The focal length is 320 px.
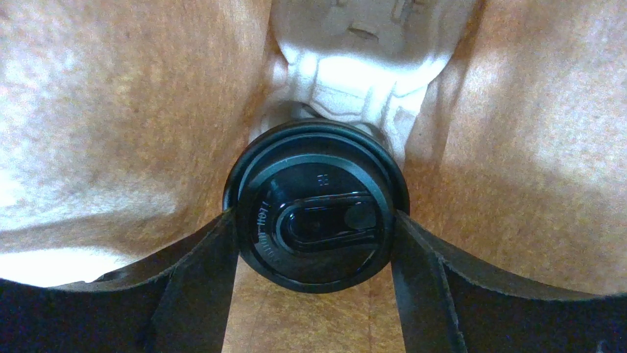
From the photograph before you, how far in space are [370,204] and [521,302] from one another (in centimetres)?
8.0

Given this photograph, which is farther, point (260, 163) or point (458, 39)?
point (458, 39)

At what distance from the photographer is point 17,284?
1.60 inches

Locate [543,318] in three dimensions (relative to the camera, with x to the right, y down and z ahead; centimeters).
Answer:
(3.5, 2.1, 4.9)

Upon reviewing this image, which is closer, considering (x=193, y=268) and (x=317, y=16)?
(x=193, y=268)

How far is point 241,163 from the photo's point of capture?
0.443 feet

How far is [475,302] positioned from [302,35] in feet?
0.633

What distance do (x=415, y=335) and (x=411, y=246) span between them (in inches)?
1.19

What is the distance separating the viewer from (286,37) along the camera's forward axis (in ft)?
0.690

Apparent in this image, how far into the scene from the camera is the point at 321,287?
148 mm

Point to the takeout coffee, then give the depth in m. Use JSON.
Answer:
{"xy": [316, 184], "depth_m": 0.131}

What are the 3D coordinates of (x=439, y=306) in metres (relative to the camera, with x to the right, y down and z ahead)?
(0.034, 0.035, 0.088)

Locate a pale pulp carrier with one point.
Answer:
(368, 81)

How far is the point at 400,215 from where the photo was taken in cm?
13.5

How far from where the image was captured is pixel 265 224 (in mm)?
136

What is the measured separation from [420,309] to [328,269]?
4.9cm

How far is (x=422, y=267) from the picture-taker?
4.03 inches

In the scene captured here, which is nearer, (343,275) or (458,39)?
(343,275)

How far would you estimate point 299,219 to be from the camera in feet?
0.444
